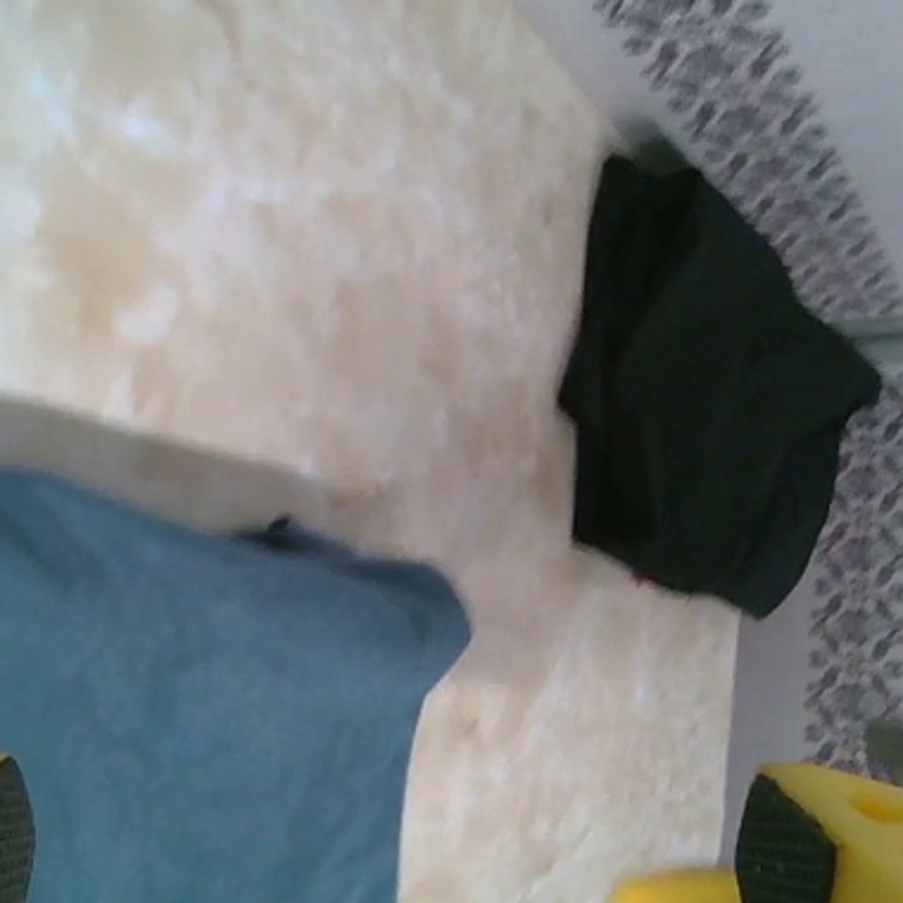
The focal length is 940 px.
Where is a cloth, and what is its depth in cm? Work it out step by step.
Position in the image: (711, 395)
Opposite edges: (647, 578), (755, 234)
Span in pixels = sqrt((755 - 647)^2 + (578 - 234)^2) = 361 px
True span ≈ 21.1 cm
Distance from the camera = focal length * true span / span in pixels = 940 * 21.1 / 361 = 54.9 cm
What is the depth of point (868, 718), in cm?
72.7
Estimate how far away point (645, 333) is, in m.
0.508
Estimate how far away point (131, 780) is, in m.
0.255
